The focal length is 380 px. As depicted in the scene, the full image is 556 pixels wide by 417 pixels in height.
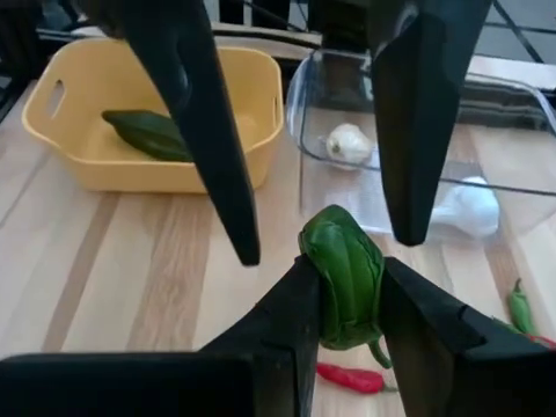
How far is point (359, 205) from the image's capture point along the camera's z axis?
376 mm

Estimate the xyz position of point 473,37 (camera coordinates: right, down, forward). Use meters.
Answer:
(0.043, -0.038, 0.079)

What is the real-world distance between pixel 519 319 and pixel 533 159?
18.0 cm

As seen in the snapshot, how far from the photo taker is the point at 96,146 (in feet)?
1.30

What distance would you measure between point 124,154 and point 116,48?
105 millimetres

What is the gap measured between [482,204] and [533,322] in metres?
0.11

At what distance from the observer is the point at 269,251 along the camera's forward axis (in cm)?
33.9

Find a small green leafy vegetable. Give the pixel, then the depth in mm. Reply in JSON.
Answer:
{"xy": [342, 272], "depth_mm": 96}

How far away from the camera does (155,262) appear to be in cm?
32.6

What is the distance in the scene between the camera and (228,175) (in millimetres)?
85

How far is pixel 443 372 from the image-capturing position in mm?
61

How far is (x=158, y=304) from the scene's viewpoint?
30.3cm

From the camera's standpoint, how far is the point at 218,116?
8.2cm

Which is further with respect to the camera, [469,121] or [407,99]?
[469,121]

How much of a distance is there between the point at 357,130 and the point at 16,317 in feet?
1.08

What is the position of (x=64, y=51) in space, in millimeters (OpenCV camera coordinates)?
(-194, -144, 361)

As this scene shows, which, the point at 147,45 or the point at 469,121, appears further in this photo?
the point at 469,121

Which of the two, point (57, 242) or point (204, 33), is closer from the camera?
point (204, 33)
